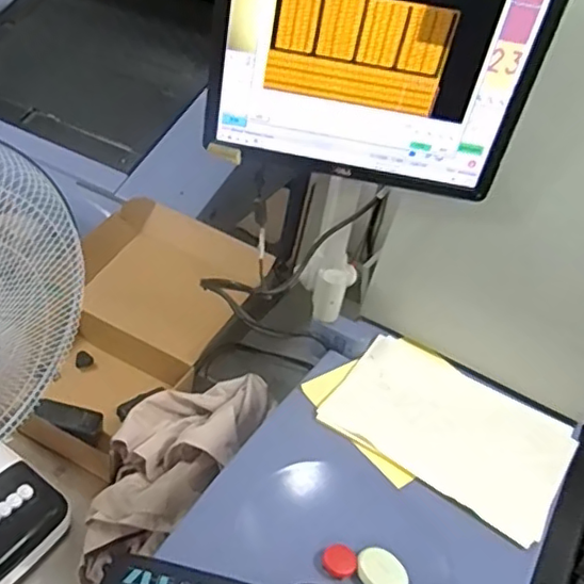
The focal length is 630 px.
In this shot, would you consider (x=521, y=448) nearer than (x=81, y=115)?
Yes

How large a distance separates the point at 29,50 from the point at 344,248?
1.261m

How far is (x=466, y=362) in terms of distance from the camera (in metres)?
1.012

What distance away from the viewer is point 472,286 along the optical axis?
979 millimetres

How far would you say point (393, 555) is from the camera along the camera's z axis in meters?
0.746

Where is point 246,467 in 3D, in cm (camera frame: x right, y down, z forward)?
(-5.9, 22.6, 79.8)

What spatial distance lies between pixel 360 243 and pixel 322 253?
2.60 inches

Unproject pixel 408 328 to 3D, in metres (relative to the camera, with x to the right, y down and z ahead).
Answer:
(0.186, 0.061, 1.044)

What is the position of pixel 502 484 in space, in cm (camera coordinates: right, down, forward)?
(27.5, 25.5, 85.5)

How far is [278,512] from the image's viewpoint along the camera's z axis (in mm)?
770

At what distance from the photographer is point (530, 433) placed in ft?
3.059

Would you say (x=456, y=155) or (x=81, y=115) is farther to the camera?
(x=81, y=115)

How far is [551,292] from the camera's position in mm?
922

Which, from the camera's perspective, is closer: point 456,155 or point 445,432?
point 456,155

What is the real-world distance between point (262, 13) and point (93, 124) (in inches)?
42.77

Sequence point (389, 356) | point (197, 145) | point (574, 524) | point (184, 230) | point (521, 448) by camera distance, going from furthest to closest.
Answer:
point (197, 145) → point (184, 230) → point (389, 356) → point (521, 448) → point (574, 524)

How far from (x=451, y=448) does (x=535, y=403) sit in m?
0.176

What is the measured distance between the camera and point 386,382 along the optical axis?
96.8cm

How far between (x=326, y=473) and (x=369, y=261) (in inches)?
14.21

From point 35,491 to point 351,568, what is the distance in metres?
0.503

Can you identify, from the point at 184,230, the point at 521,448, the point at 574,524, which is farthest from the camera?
the point at 184,230

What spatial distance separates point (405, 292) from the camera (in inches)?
40.43

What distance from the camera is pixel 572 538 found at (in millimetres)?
808
